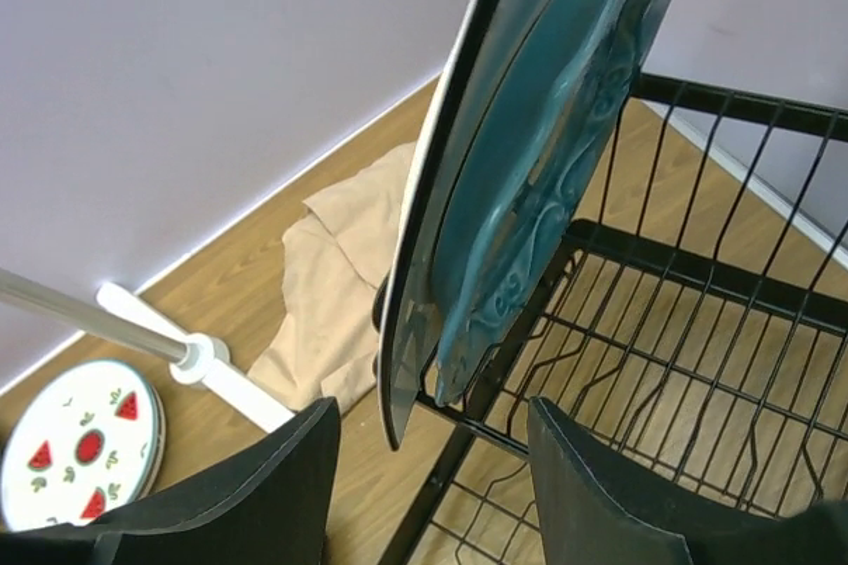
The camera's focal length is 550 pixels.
The TCP must translate sideways to align with the teal plate near [535, 83], by 2.6 cm to the right.
The teal plate near [535, 83] lies ahead of the gripper tips, along the gripper axis, by 4.7 cm.
